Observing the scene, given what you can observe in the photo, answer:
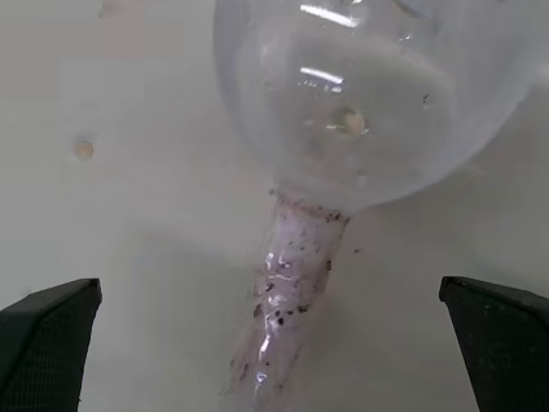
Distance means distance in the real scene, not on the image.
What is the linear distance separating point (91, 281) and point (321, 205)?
0.051 meters

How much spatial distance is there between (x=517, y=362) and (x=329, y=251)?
44 millimetres

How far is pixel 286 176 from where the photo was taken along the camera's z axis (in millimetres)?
115

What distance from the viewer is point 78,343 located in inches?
3.28

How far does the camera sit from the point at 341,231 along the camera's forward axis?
11.5cm

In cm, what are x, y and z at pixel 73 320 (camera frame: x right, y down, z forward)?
(-3.4, 1.9, 8.1)

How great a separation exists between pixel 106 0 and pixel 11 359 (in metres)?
0.122

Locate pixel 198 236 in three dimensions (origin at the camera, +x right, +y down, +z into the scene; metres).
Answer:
(-0.020, 0.008, 0.132)

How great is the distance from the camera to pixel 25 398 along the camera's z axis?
61 mm

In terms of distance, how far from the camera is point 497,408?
83mm

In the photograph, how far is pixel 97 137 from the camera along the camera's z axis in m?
0.149

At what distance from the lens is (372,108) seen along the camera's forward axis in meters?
0.115

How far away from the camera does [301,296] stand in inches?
4.46

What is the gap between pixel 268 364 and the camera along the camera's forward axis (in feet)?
0.382

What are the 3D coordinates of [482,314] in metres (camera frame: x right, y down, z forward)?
(0.035, 0.019, 0.090)
